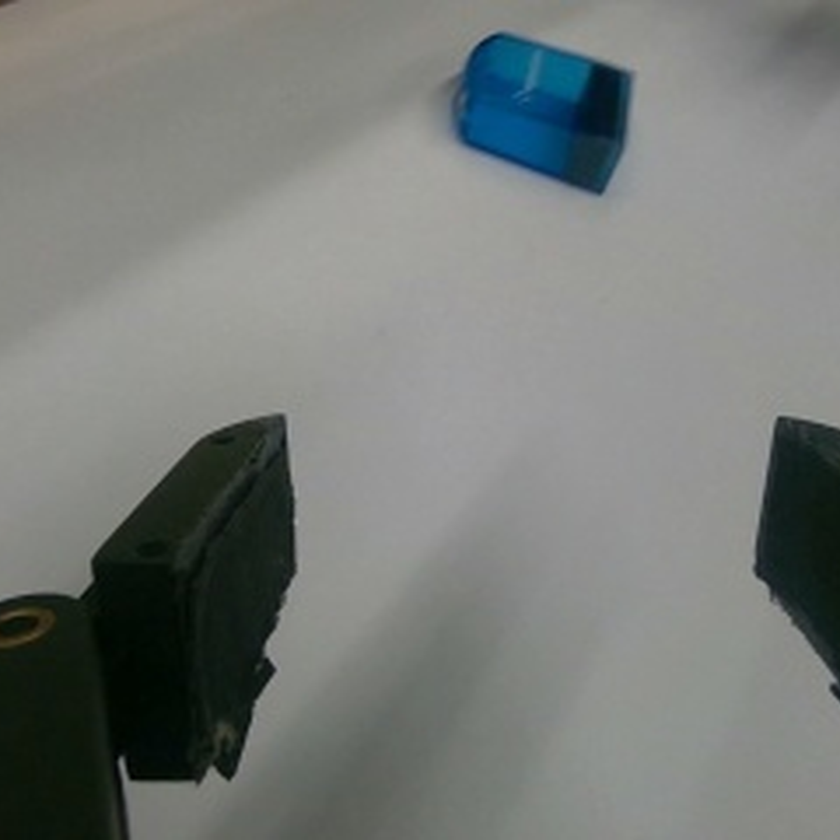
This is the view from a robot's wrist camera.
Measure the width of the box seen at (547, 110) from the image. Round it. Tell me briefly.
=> roughly 2 inches
